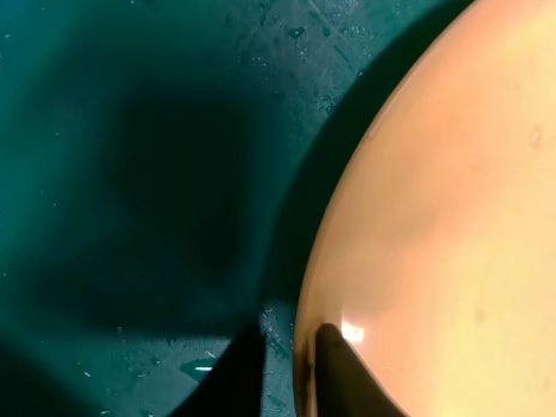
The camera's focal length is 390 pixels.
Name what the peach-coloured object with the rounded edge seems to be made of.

glossy plastic or glazed ceramic

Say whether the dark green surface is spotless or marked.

marked with specks and scuffs

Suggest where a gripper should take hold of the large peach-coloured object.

by its curved rim

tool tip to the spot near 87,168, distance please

61 millimeters

